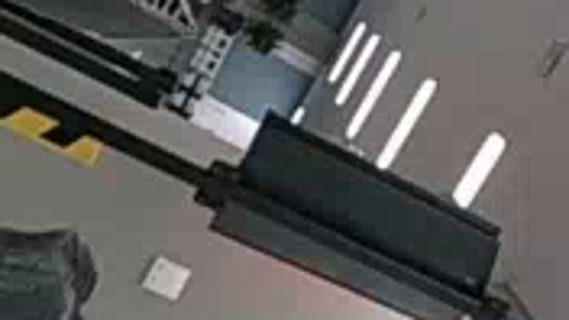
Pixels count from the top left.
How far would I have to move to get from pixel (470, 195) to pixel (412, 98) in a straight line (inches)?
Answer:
Approximately 103in
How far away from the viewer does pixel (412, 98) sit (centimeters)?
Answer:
Approximately 684cm
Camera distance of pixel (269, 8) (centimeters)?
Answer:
Approximately 1153cm
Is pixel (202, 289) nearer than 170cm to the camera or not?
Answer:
No
